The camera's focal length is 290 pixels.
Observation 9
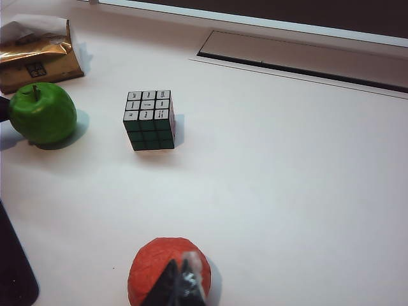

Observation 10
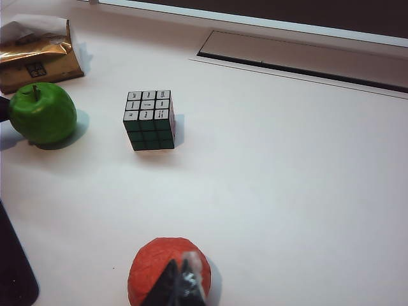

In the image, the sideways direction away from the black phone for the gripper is right.
